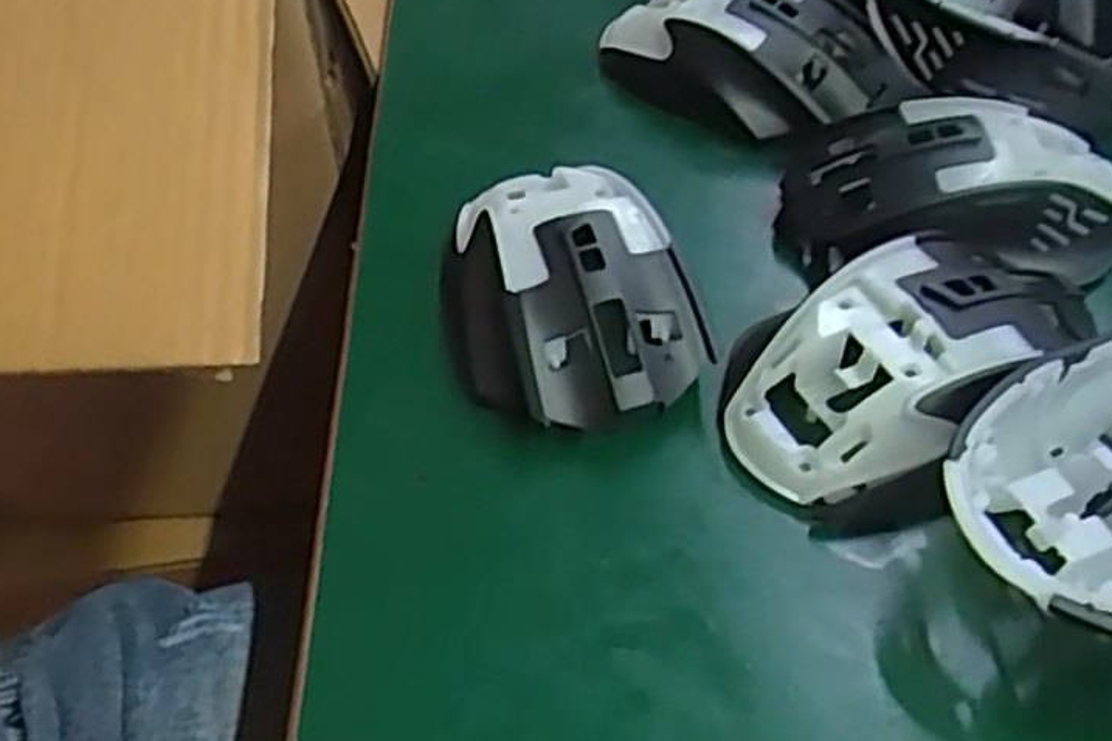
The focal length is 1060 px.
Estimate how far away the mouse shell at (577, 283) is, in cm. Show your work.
Endpoints: (441, 305), (700, 305)
Actual size ~ 8.0 cm
Size in pixels = 700 - 441 = 259 px
Depth = focal length * actual size / size in pixels = 1060 * 8.0 / 259 = 32.7 cm
